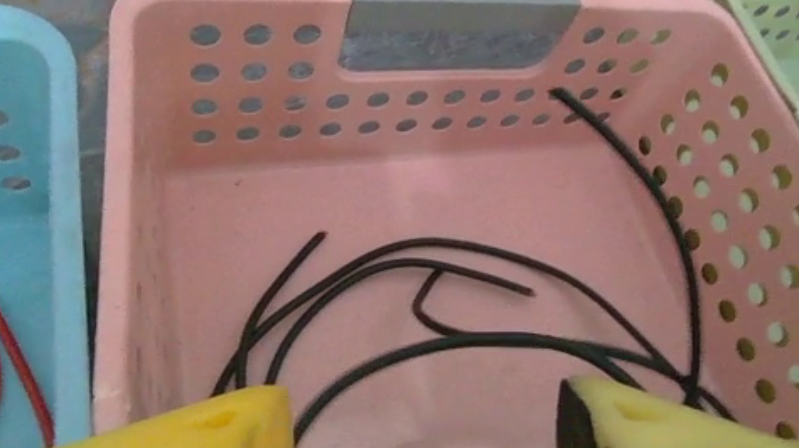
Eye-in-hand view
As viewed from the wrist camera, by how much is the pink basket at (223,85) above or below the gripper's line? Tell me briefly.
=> 0.6 cm up in the tool frame.
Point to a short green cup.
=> I can't find the short green cup in this picture.
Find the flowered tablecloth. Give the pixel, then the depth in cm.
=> I'd need a view that shows the flowered tablecloth, and this one doesn't.
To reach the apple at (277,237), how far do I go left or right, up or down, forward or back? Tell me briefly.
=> I can't answer that: there isn't an apple in the photo.
